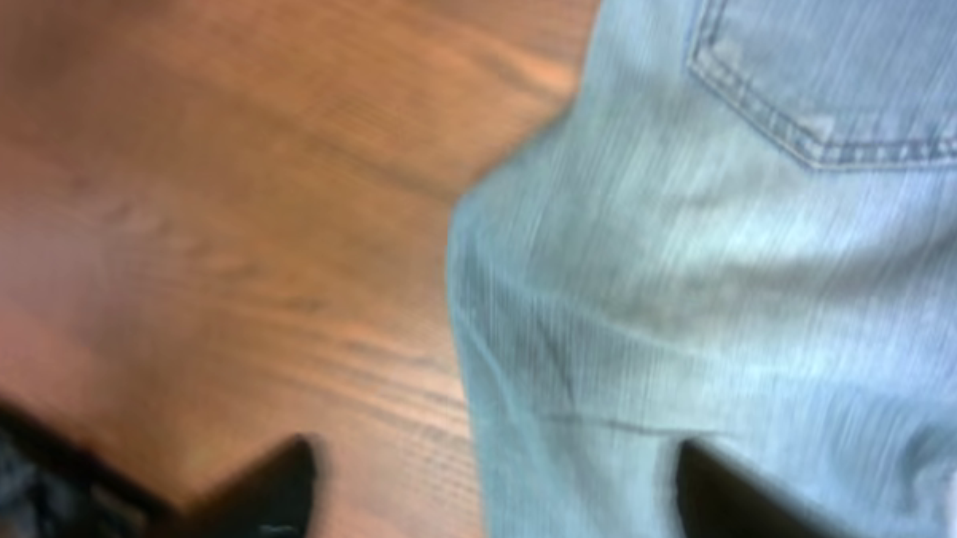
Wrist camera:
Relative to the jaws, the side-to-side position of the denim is 11 cm to the right.
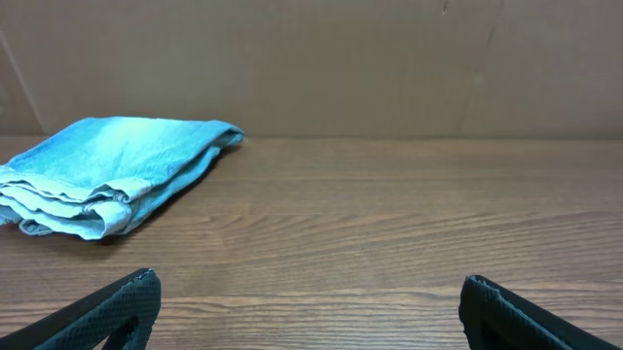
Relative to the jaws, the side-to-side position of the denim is 22 cm to the left.
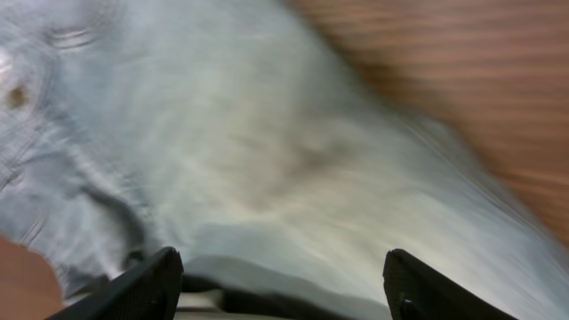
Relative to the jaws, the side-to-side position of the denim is 6 cm to the left.
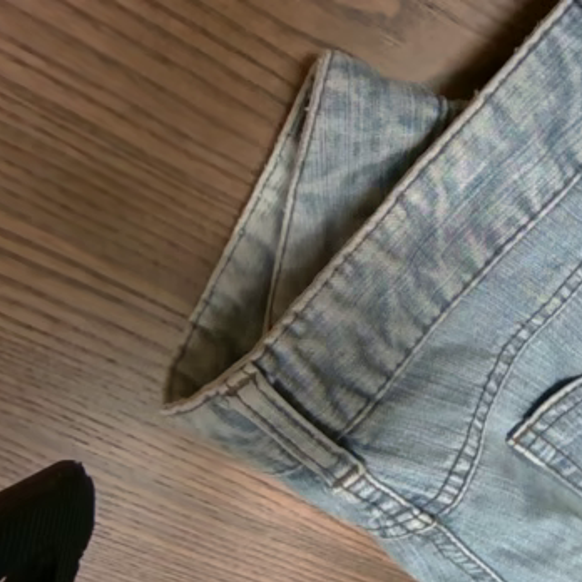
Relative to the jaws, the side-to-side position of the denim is 7 cm to the right.
